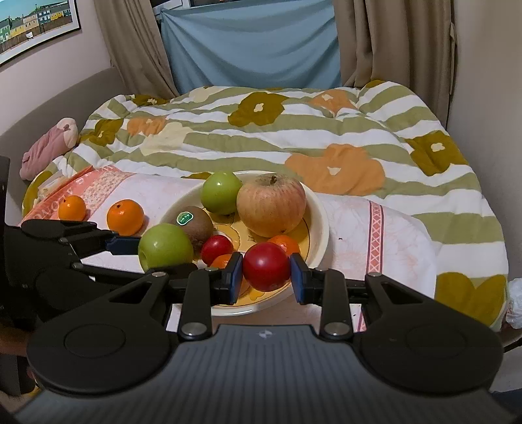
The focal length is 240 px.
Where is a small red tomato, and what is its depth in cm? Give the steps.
Pixel: (265, 262)
Endpoints: (254, 245), (277, 288)
Size in the image = sqrt((277 - 254)^2 + (288 - 245)^2) = 49 px
True size: about 2.8 cm
Depth = focal length * true size / size in the image = 240 * 2.8 / 49 = 13.7 cm
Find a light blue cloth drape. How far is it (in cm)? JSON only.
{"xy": [245, 43], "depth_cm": 126.8}
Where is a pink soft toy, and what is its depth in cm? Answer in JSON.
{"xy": [60, 139], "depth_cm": 84.9}
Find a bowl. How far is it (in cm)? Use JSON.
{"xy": [312, 233], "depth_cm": 26.0}
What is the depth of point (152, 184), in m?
0.407
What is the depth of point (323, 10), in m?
1.008
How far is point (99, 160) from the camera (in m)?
0.946
